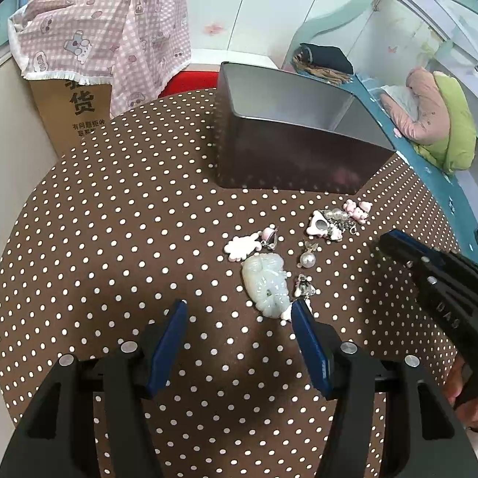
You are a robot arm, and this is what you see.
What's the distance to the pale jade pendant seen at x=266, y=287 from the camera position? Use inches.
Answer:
5.7
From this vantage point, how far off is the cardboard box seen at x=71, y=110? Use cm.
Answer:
56.7
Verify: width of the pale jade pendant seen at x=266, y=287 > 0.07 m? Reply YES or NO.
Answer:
NO
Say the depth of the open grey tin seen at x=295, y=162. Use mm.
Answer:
157
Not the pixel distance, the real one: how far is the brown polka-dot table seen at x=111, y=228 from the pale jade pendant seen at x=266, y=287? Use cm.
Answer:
11.6
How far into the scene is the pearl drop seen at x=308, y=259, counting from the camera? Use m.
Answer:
0.159
